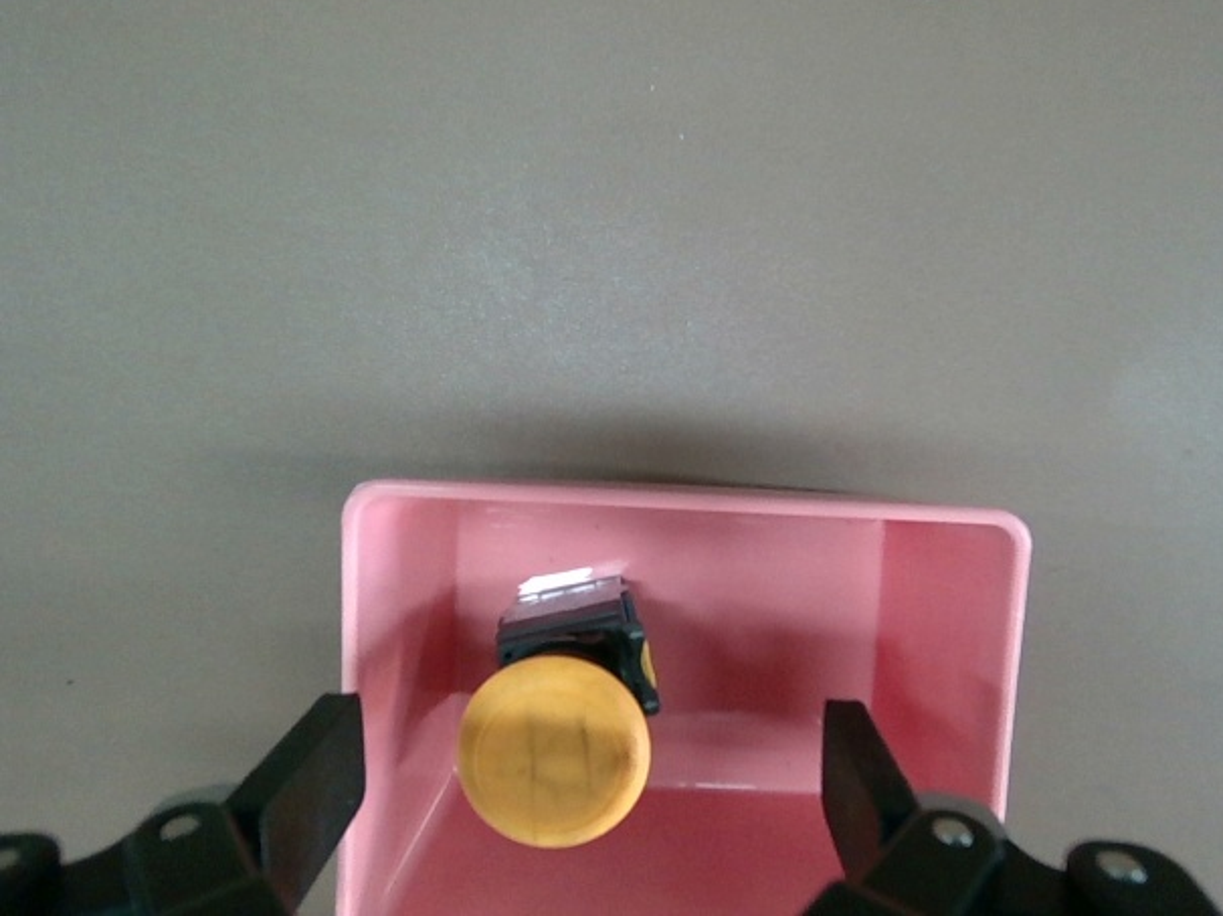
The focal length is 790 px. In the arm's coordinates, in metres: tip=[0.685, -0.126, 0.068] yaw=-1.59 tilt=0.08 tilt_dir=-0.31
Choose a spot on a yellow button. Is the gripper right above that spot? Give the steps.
Yellow button: pixel (552, 747)
Where the gripper would land: (600, 718)
Offset right in the image ≈ -0.008 m
Offset up in the image ≈ 0.000 m
Image right, in the arm's axes = (cos(yaw), sin(yaw)) = (cos(-1.59), sin(-1.59)) = (-0.019, -1.000)
Image up, in the arm's axes = (-sin(yaw), cos(yaw)) = (1.000, -0.019)
Move = offset right * image right + offset up * image up = -0.008 * (-0.019, -1.000) + 0.000 * (1.000, -0.019) = (0.000, 0.008) m
New position = tip + move = (0.685, -0.126) + (0.000, 0.008) = (0.685, -0.118) m
Distance to move = sqrt(0.000^2 + 0.008^2) = 0.008 m
Lined up (within 0.02 m)? 0.008 < 0.02, so yes
